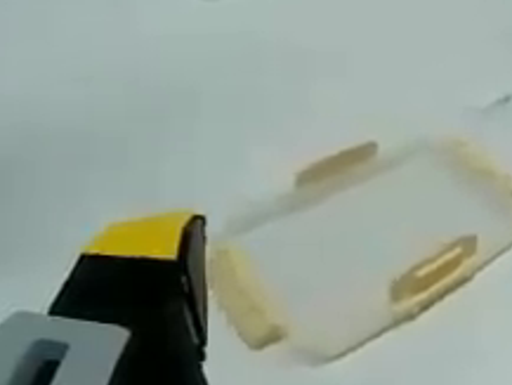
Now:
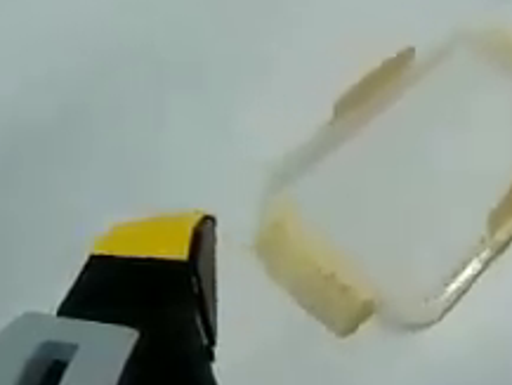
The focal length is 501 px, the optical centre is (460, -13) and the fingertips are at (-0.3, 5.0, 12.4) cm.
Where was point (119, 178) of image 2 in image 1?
[116, 191]
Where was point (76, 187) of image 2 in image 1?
[73, 191]
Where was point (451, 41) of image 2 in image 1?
[416, 147]
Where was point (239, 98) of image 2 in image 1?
[227, 155]
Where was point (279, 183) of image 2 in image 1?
[240, 228]
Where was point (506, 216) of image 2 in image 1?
[407, 291]
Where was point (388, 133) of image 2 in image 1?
[339, 209]
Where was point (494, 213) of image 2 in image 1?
[395, 285]
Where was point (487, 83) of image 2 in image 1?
[438, 188]
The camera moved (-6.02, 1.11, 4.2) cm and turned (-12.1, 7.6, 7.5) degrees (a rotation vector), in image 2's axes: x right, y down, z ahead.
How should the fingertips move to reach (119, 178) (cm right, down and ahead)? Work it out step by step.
Same point in image 1: (116, 191)
Lens distortion: too large to triangulate
Estimated depth: about 20.3 cm
Right of the camera: about -17.8 cm
Down from the camera: about 10.0 cm
From the fingertips = (right, down, depth) - fingertips = (-17.8, 10.0, 20.3) - (-0.3, 5.0, 12.4) = (-17.5, 5.0, 7.9) cm
Between the fingers? no
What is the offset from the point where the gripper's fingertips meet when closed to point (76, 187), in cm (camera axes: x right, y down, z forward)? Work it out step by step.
Same point in image 1: (73, 191)
Lens distortion: too large to triangulate
Estimated depth: about 19.1 cm
Right of the camera: about -20.3 cm
Down from the camera: about 10.6 cm
From the fingertips = (right, down, depth) - fingertips = (-20.3, 10.6, 19.1) - (-0.3, 5.0, 12.4) = (-20.0, 5.6, 6.7) cm
Between the fingers? no
